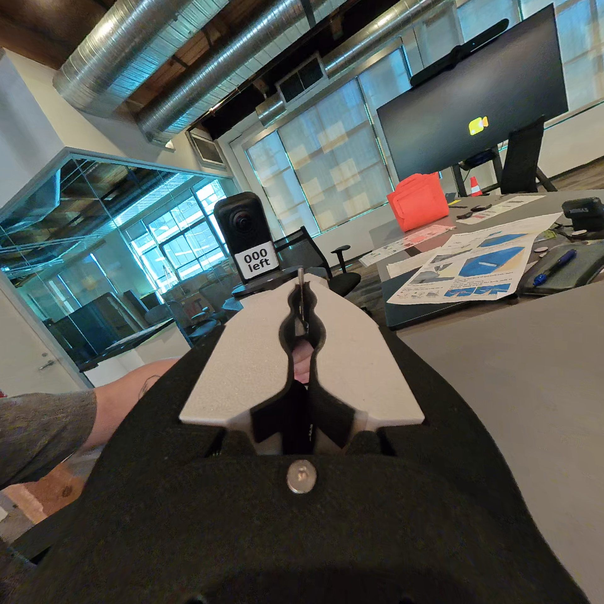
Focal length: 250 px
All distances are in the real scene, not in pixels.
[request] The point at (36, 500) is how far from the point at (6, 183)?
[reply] 2.698 m.
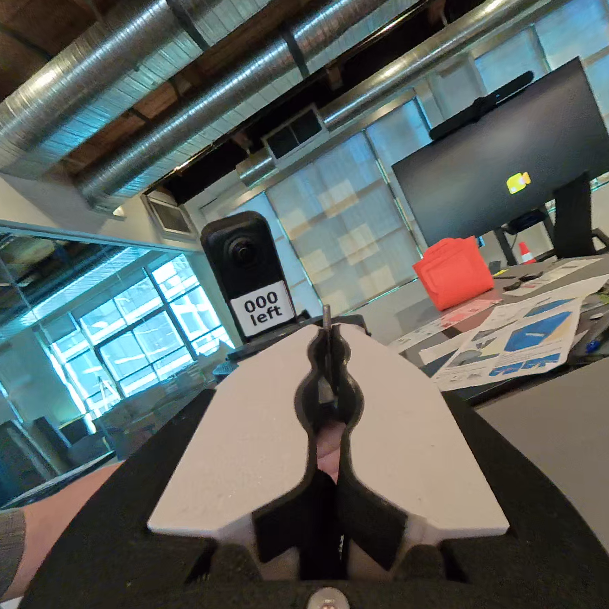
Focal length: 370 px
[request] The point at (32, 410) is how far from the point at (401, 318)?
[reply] 4.468 m.
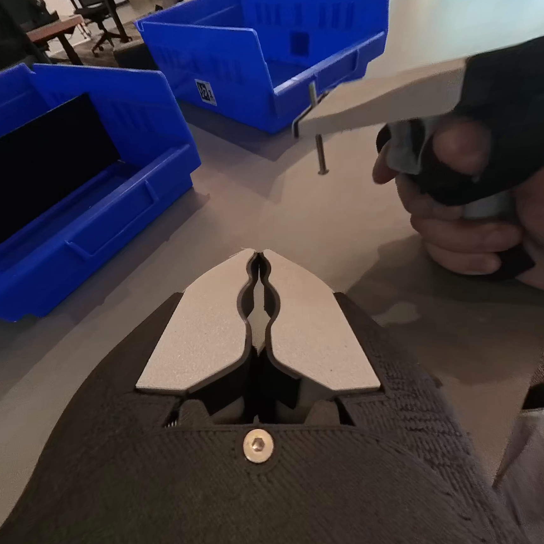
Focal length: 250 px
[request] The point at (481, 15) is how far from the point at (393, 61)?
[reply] 0.213 m.
